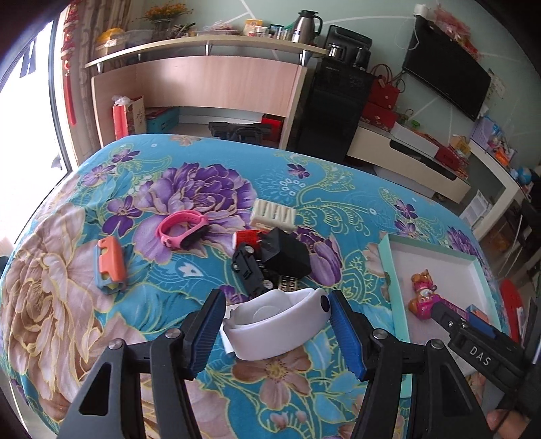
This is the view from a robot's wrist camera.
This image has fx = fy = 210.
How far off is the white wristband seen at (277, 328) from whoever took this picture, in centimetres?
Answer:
9
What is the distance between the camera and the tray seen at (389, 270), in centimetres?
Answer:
25
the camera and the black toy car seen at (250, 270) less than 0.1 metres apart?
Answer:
Nope
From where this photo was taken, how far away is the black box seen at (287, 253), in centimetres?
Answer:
21
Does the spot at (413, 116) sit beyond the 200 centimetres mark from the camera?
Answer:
Nope
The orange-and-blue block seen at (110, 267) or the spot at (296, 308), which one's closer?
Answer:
spot at (296, 308)
